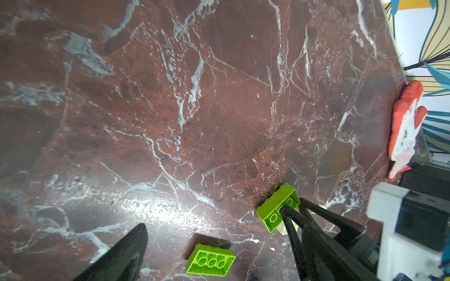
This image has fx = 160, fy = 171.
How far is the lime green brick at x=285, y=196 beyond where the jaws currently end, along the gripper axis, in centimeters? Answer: Around 10.7 cm.
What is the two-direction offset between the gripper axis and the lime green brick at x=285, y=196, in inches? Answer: 3.5 in to the right and 3.3 in down.
